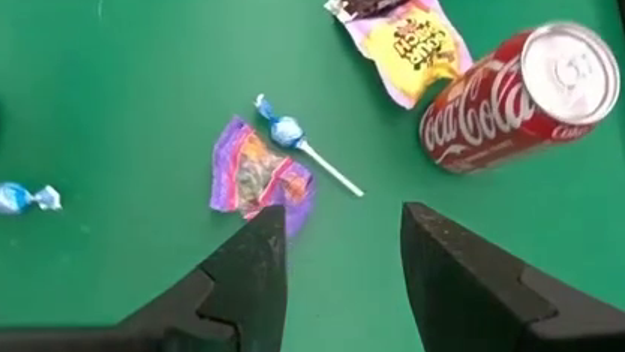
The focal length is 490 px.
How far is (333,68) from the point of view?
35.4 cm

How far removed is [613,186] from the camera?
14.95 inches

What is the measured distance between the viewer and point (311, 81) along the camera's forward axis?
34.9cm

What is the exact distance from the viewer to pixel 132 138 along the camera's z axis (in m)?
0.319

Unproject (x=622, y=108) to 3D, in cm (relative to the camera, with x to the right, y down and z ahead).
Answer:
(24.8, -5.4, 39.4)

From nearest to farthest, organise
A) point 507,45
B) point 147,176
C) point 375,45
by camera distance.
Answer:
point 507,45 < point 147,176 < point 375,45

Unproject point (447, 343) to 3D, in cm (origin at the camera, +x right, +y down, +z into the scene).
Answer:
(2.2, 2.8, 8.3)

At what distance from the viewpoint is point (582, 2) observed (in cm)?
40.4

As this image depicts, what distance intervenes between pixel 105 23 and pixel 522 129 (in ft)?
0.911

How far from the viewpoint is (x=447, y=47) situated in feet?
1.143

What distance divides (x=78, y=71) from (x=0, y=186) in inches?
3.56

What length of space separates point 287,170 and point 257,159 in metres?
0.021

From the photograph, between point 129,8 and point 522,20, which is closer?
point 129,8

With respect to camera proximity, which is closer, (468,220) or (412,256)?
(412,256)

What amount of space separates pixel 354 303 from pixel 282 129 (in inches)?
4.93

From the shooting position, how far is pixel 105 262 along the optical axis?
30.3 centimetres

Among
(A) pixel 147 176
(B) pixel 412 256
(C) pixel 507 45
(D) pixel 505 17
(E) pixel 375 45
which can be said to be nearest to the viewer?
(B) pixel 412 256

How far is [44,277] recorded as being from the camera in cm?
29.5

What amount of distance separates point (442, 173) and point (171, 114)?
0.197m

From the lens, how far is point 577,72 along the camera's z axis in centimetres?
24.6

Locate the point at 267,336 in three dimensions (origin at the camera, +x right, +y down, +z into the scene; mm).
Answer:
(-8, 27, 82)

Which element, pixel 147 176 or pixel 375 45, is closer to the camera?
pixel 147 176

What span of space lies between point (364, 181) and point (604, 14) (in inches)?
10.14
